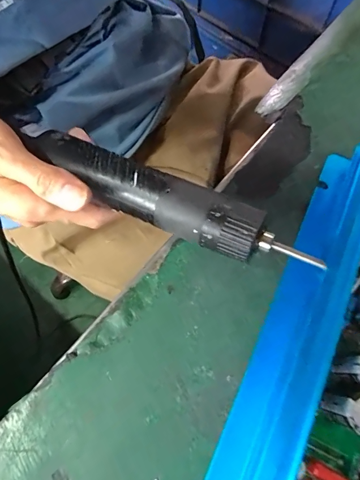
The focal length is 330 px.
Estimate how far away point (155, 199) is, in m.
0.195
